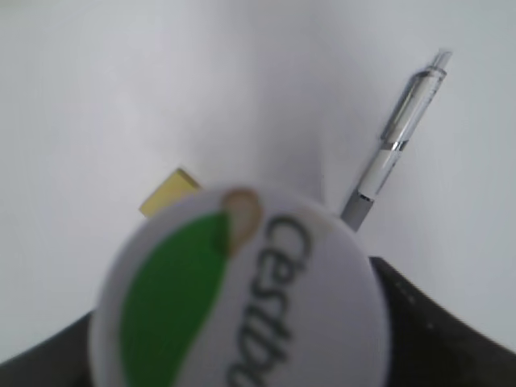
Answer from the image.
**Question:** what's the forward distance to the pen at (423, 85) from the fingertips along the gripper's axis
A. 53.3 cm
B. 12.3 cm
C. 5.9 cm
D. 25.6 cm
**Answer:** B.

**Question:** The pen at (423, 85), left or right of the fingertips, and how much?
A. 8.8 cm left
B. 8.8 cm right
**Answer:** B.

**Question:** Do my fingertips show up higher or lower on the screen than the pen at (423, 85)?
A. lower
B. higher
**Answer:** A.

